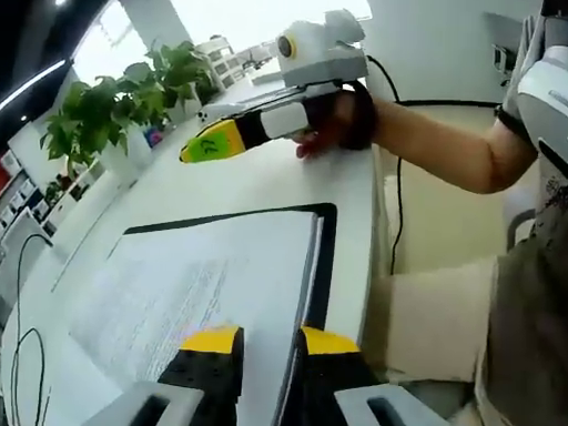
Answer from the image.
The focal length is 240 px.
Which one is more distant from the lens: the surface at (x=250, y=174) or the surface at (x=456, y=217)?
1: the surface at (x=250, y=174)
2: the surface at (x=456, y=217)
2: the surface at (x=456, y=217)
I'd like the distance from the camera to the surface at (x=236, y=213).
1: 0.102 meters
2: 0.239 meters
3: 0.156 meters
2: 0.239 meters
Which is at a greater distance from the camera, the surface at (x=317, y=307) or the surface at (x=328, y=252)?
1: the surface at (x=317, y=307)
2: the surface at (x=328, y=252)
2: the surface at (x=328, y=252)
